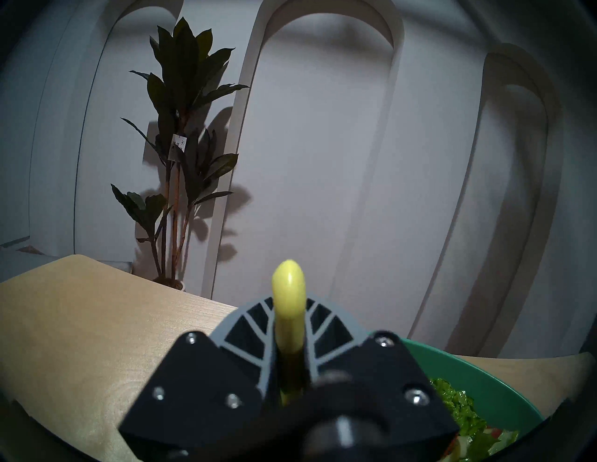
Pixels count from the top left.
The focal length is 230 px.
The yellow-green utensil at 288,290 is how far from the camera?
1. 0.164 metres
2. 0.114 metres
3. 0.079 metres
3. 0.079 metres

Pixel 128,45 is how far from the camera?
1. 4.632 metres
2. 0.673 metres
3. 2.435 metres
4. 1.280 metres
4. 1.280 metres

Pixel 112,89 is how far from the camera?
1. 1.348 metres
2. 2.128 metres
1. 1.348 metres

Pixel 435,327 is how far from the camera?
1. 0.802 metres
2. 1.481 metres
2. 1.481 metres

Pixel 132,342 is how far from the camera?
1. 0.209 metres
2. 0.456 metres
1. 0.209 metres

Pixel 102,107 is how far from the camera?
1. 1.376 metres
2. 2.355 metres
1. 1.376 metres

